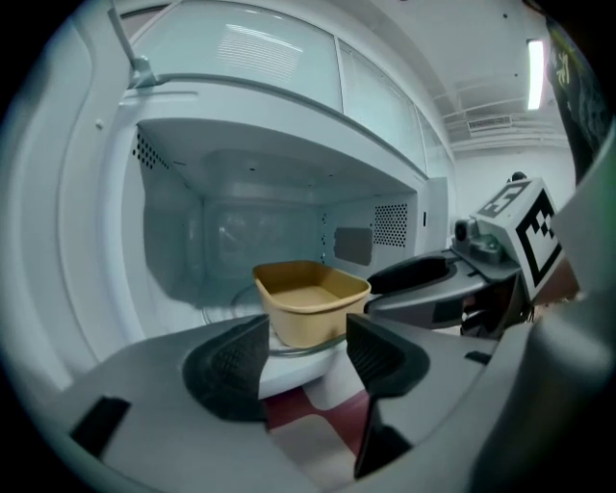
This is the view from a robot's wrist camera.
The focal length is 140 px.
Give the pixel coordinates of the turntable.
(233, 302)
